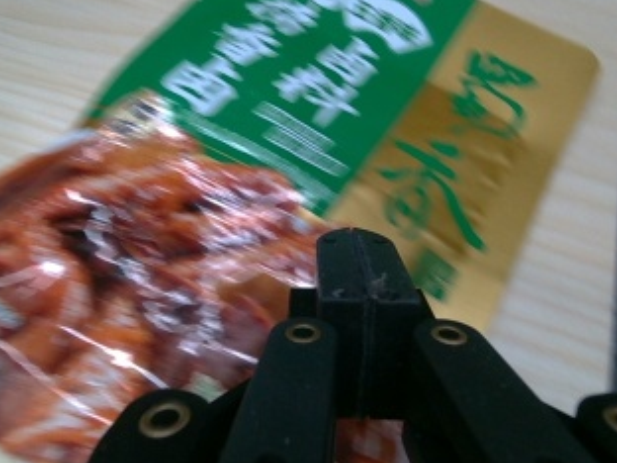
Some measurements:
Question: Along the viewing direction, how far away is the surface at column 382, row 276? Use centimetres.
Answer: ~8.2 centimetres

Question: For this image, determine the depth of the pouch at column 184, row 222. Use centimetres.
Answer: ~13.1 centimetres

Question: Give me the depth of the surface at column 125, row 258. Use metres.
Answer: ~0.124 metres

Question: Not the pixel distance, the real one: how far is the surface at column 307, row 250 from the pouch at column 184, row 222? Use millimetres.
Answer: ~38 millimetres

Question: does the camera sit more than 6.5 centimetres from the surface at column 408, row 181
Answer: yes

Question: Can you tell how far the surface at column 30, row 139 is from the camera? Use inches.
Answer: ~6.1 inches

